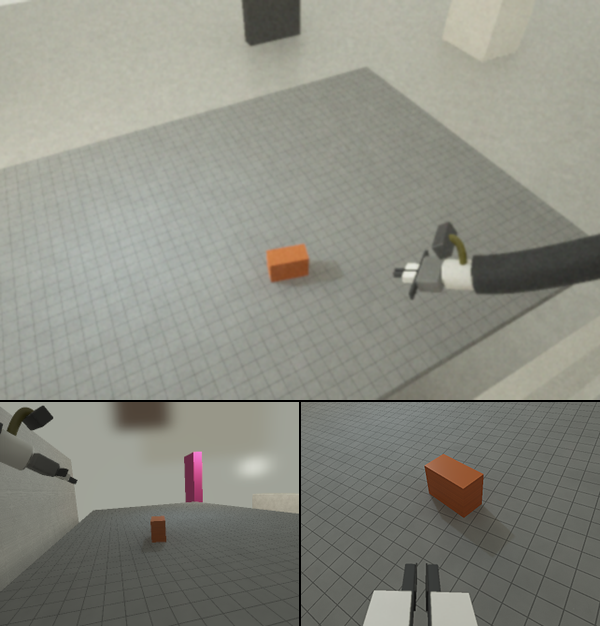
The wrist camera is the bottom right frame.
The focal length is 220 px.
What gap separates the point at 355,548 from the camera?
0.360 m

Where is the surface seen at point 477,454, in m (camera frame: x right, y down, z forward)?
(0.058, -0.136, 0.519)

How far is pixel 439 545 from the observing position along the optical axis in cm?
35.8

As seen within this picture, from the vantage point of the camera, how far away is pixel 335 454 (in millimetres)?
572

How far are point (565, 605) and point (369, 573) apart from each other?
26.3 centimetres

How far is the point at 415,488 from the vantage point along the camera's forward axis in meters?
0.454

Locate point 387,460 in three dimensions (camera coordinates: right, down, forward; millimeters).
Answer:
(-158, -132, 530)

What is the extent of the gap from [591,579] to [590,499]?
0.499 ft

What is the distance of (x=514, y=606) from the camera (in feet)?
0.965

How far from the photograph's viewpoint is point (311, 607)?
29.5 cm

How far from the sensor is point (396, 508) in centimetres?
41.8

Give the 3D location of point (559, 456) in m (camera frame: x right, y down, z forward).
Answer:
(0.220, -0.118, 0.493)

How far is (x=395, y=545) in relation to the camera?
36.1cm

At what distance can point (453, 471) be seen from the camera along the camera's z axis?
37.4cm
